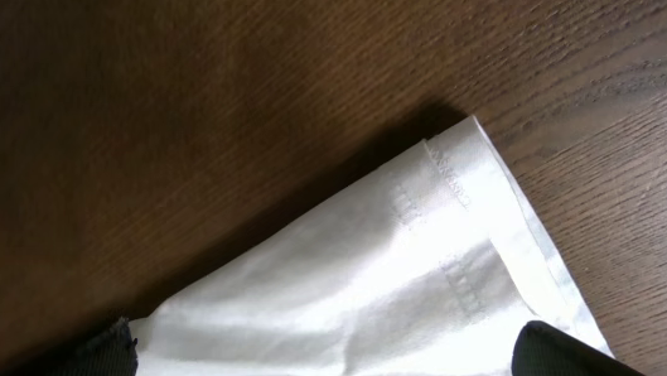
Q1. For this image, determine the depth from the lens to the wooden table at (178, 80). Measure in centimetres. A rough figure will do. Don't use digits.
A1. Sixteen centimetres.

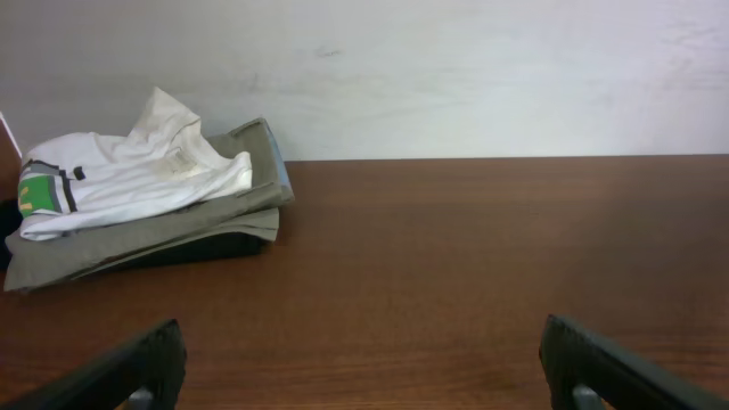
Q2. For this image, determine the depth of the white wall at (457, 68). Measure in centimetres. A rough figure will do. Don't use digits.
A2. Fifty-six centimetres.

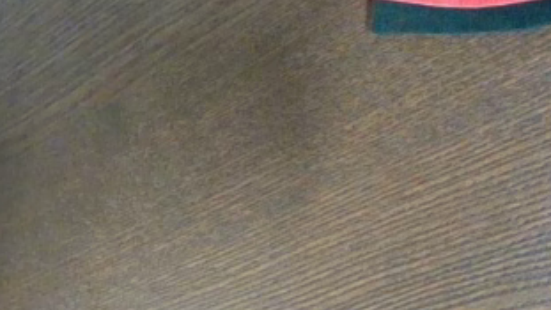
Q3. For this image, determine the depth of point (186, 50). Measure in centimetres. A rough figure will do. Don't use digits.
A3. Twenty-six centimetres.

